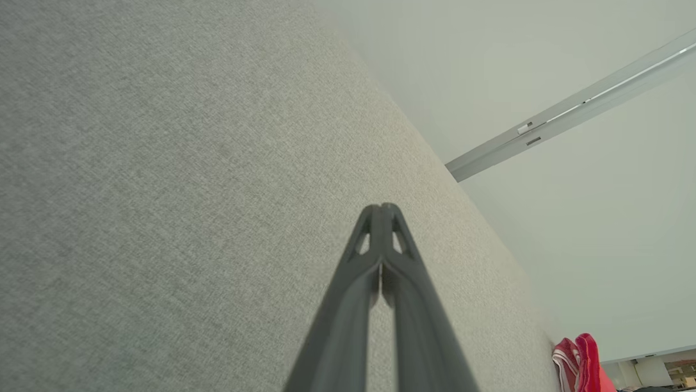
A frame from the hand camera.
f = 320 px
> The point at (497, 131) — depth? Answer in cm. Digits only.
75.4
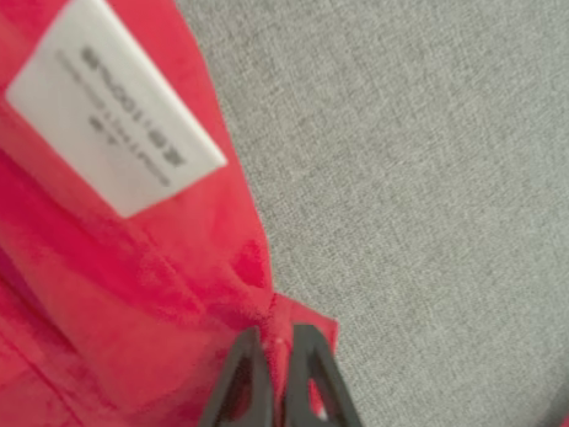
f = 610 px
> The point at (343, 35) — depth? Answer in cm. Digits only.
18.8
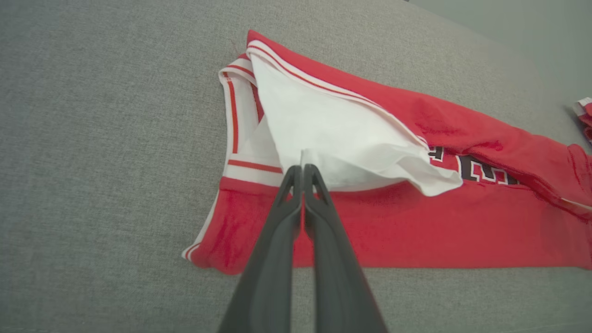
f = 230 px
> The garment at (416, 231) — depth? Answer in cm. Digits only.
17.4
